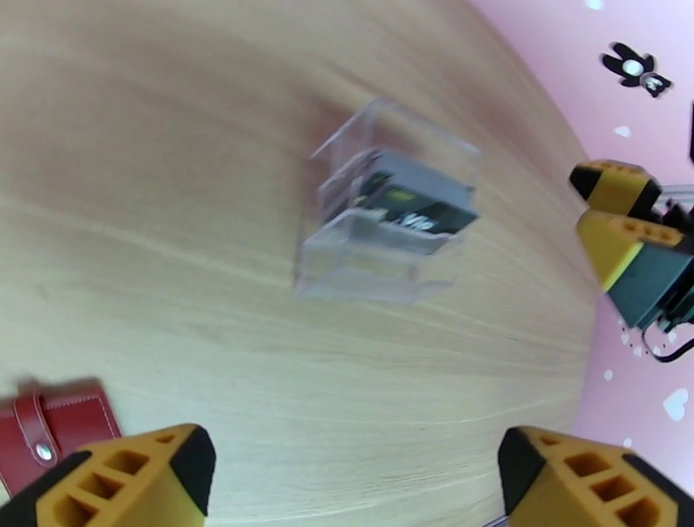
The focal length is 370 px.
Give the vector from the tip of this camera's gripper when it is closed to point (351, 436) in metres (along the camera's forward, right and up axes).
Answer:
(0.173, -0.002, -0.080)

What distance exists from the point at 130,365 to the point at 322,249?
0.475ft

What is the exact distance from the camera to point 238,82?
203 mm

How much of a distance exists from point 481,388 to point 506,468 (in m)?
0.31

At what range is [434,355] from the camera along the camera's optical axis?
31.6cm

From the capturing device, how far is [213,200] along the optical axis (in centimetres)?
20.0

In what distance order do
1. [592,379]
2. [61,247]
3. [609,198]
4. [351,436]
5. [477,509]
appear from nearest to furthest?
[61,247], [609,198], [351,436], [477,509], [592,379]

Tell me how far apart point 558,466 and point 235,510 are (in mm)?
228

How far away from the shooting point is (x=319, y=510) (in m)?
0.25

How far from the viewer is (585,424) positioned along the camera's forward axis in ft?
2.08

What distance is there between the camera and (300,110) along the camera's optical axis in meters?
0.23

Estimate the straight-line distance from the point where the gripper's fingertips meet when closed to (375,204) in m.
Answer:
0.14

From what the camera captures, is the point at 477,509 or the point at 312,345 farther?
the point at 477,509

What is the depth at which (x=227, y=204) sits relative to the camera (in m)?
0.20

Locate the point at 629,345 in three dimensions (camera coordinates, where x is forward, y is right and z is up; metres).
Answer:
(0.613, 0.623, -0.166)

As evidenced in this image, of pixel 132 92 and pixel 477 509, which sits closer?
pixel 132 92

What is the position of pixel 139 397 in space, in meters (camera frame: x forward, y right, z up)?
(0.173, -0.122, -0.073)

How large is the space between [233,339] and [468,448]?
0.990ft

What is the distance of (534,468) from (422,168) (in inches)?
6.87

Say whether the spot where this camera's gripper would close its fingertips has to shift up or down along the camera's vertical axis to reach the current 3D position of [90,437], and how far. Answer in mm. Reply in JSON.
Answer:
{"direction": "down", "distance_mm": 42}

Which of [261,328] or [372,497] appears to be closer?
[261,328]

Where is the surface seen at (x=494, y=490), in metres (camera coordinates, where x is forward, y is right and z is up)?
(0.415, 0.204, -0.311)

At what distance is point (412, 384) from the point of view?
30.1 cm

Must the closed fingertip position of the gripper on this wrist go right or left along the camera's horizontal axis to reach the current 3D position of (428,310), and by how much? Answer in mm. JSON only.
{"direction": "right", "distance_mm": 64}

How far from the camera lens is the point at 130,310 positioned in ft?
0.57

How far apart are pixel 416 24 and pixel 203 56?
22.7cm

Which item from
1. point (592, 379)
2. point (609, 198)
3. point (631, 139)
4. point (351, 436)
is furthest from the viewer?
point (592, 379)
